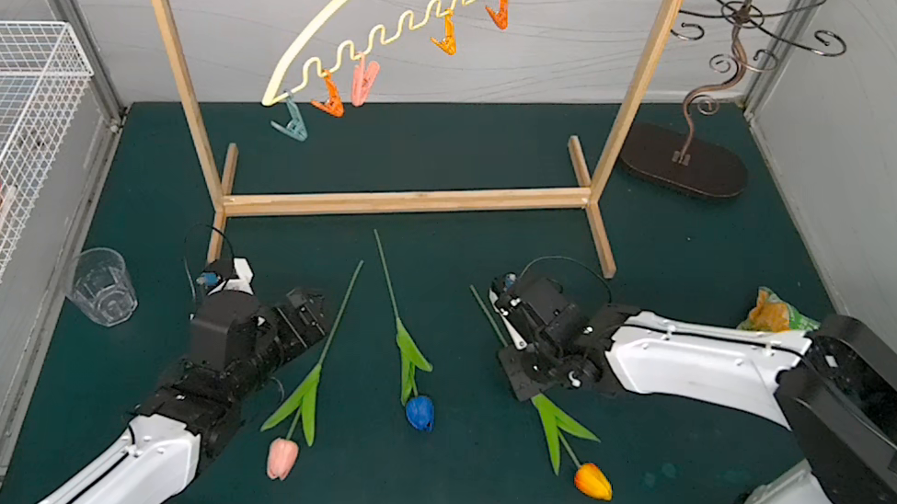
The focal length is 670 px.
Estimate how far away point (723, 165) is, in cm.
113.9
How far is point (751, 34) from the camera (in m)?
0.91
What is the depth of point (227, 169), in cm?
112.5
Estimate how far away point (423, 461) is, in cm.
84.8
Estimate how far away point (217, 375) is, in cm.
66.5
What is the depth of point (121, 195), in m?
1.12
